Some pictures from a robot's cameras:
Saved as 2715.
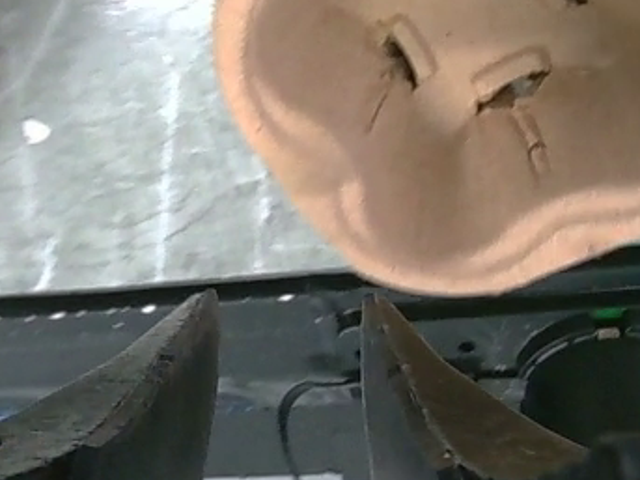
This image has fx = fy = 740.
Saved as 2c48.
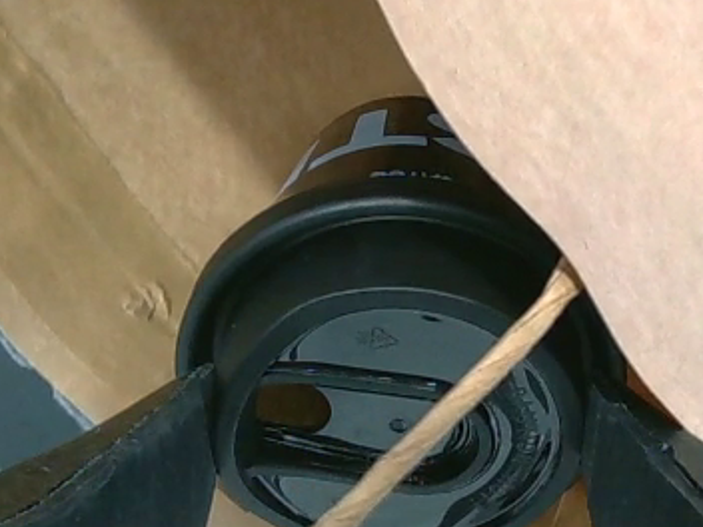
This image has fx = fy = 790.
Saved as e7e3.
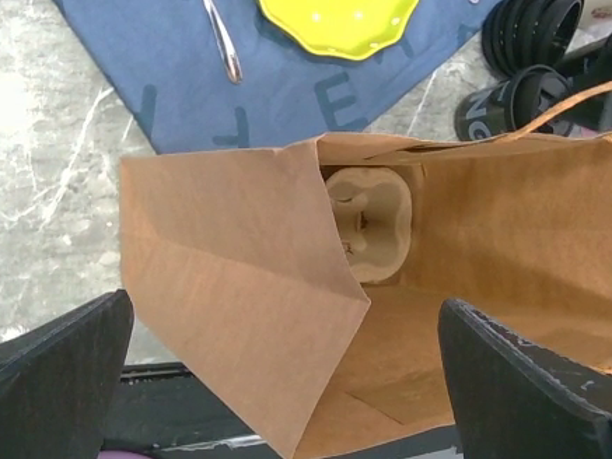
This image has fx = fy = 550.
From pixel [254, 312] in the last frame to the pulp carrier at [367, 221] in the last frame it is 31.3cm.
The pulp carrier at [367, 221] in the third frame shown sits 53.2cm from the camera.
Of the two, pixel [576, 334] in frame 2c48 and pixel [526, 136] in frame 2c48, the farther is pixel [576, 334] in frame 2c48.
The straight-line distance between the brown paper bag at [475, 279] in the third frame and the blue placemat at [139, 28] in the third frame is 33.6cm.
